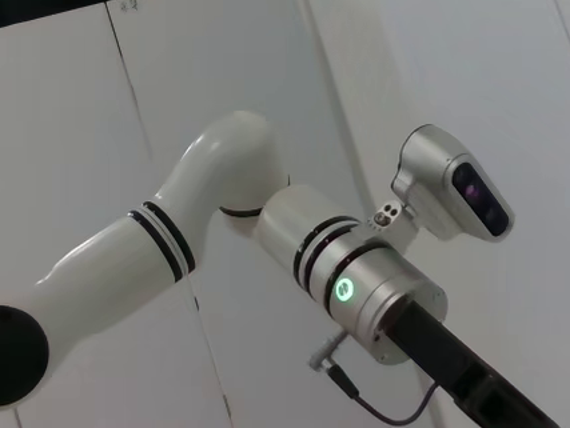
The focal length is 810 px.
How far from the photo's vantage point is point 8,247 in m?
1.550

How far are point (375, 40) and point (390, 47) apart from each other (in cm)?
6.3

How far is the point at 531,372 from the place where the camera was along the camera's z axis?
3.342 ft

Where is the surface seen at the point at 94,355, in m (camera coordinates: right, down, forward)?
(-0.354, 0.263, 1.516)

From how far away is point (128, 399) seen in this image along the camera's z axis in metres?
1.499

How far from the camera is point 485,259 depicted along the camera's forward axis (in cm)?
106.4

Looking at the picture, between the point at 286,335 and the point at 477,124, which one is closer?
the point at 477,124

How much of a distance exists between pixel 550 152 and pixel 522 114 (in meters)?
0.060

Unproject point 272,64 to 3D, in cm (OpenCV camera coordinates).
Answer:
(-2.4, -30.3, 164.4)

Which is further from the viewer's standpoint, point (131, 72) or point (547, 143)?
point (131, 72)

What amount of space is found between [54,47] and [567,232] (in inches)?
45.29

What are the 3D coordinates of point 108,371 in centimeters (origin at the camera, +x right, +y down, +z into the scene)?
(-32.5, 29.2, 150.9)

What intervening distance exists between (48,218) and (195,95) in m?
0.371

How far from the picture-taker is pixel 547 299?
928mm

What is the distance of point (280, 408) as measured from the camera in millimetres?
1505

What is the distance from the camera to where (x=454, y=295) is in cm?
120.1

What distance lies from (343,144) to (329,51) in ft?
0.662

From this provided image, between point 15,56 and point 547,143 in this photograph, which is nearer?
point 547,143

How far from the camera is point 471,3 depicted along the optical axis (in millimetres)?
917

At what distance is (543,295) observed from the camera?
36.84 inches

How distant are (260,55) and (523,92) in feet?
2.841
